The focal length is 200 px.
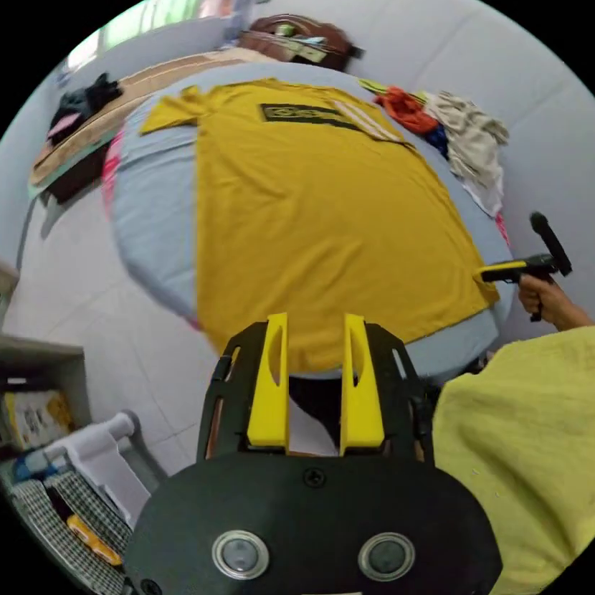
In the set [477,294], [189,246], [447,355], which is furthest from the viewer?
[477,294]

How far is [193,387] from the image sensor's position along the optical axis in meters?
1.03

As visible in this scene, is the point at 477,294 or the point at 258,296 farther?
the point at 477,294

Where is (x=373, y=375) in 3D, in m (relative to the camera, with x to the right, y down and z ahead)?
(0.032, 0.033, 0.077)

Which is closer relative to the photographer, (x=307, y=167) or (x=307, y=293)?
(x=307, y=293)

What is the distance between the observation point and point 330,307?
12.15 inches

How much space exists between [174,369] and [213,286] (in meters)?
1.07

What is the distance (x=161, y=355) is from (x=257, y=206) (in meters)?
1.15

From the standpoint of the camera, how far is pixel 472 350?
36.2cm

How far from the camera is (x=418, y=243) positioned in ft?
1.31

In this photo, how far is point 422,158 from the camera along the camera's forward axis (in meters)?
0.51

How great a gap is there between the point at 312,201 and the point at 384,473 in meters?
0.39

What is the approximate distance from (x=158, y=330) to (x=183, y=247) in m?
1.09

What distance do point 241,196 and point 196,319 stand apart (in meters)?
0.22

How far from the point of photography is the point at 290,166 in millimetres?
372

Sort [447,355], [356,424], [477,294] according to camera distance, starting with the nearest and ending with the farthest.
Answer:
[356,424]
[447,355]
[477,294]

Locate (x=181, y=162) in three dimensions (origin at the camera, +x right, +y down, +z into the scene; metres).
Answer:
(-0.237, -0.277, 0.325)

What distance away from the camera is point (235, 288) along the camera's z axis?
0.28 metres

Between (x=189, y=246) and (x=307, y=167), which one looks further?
(x=307, y=167)

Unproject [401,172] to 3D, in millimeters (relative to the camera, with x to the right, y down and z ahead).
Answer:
(277, -359, 462)

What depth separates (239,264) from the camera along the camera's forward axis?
0.971ft

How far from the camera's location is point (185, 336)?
3.640 feet

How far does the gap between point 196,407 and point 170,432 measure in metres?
0.25
